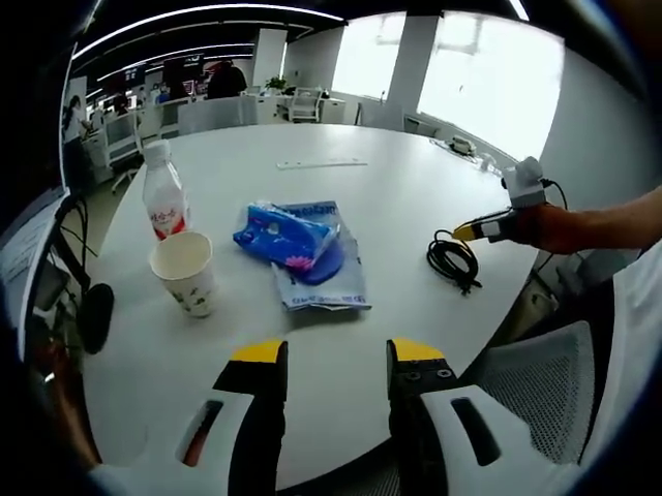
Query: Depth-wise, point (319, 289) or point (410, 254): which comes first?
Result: point (319, 289)
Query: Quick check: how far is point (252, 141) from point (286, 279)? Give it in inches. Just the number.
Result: 25.8
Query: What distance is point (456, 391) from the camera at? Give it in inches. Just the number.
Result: 2.0
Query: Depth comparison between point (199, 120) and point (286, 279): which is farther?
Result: point (199, 120)
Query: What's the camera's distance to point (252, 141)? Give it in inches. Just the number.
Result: 27.2
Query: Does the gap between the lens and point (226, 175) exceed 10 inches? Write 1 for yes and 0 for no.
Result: 1
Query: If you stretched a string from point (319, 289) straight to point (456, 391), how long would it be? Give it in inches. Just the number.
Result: 8.9
